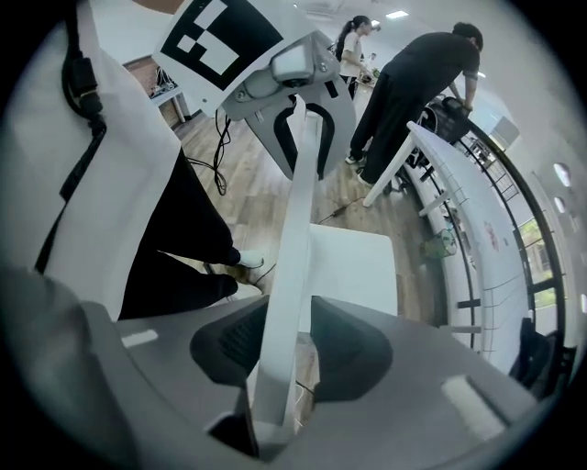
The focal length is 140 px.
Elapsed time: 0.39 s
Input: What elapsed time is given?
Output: 0.39 s
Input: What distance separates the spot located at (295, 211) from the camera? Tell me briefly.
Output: Around 110 mm.
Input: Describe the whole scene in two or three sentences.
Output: A fisheye view looks past gripper jaws along a long white bar, with another gripper-like device carrying a black-and-white marker at the far end. Someone in dark trousers stands at the left, and other people are in the background, one in black leaning over near a white table. The room has a wood-look floor, bright ceiling lights and windows on the right.
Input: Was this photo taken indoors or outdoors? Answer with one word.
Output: Indoors
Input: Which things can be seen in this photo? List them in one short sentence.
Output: There are gripper jaws, a long white bar, a black-and-white marker, a white square surface, a white table, cables and several people.
